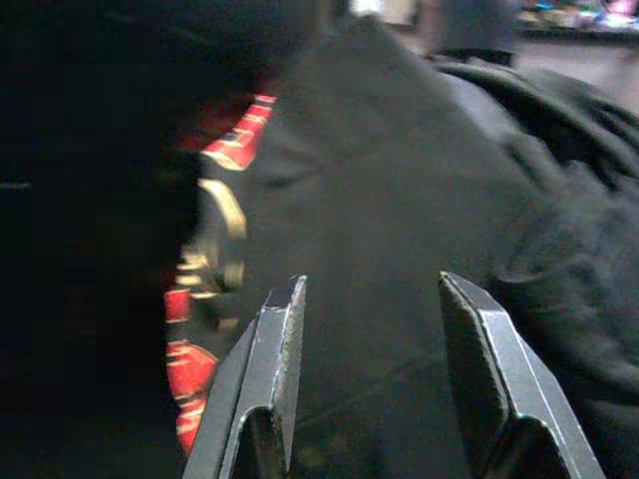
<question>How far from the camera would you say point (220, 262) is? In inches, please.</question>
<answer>9.2</answer>
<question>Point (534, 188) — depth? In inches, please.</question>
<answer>7.4</answer>
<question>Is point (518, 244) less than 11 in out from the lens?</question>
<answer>Yes.</answer>
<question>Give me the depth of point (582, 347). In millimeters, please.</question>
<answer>163</answer>
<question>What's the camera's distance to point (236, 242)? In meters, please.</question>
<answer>0.228</answer>
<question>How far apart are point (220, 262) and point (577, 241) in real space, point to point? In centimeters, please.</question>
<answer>17.8</answer>
